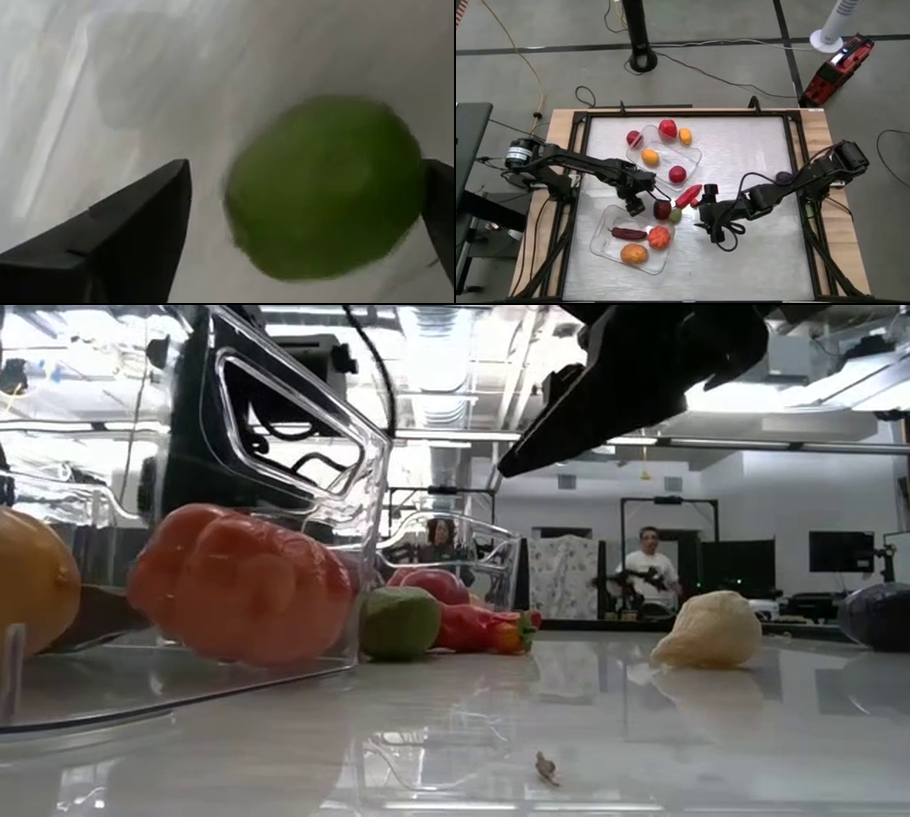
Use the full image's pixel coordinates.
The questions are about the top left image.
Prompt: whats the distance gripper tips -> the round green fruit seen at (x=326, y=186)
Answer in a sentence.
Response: From the end effector fingertips to the round green fruit seen at (x=326, y=186) it is 7 millimeters.

